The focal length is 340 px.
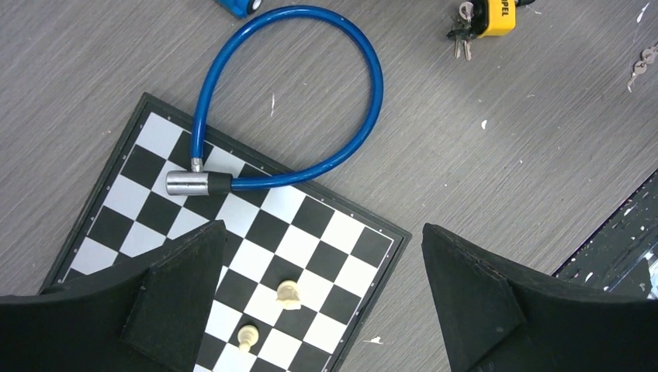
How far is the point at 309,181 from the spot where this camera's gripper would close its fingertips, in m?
0.208

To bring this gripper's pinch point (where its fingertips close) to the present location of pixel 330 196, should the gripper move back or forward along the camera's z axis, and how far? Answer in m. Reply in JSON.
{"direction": "forward", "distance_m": 0.207}

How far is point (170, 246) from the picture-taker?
4.36 inches

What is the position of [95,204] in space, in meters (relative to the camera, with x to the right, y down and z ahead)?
(-0.238, 0.018, 0.339)

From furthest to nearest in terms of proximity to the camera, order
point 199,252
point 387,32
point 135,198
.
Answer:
point 387,32 > point 135,198 > point 199,252

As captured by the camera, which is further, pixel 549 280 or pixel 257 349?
pixel 257 349

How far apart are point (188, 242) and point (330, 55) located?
307 mm

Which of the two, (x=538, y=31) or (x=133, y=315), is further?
(x=538, y=31)

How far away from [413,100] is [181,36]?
26.2cm

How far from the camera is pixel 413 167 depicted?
1.255ft

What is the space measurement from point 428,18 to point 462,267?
35.3 centimetres

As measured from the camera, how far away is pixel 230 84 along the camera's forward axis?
1.190ft

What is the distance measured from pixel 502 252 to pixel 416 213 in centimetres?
11.6

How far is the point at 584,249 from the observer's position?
1.322 ft

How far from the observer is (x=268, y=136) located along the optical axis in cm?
36.9

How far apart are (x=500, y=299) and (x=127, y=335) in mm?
89

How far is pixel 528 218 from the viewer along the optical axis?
39.6 centimetres

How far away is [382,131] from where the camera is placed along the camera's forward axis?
1.240 feet

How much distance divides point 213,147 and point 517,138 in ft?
1.123

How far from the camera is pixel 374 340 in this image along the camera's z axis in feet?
1.277

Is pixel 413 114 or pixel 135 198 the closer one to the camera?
pixel 135 198

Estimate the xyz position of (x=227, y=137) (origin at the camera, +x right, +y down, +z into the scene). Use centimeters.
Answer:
(-10.4, -5.1, 34.6)

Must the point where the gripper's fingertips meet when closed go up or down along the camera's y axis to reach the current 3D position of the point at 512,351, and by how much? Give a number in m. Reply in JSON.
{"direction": "down", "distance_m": 0.020}

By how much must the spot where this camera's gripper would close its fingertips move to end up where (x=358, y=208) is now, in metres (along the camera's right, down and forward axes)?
(0.035, 0.005, 0.209)

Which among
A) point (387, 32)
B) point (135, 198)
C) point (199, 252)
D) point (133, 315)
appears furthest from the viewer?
point (387, 32)

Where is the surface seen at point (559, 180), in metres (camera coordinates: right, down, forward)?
(0.275, -0.008, 0.397)

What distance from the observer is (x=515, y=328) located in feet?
0.249
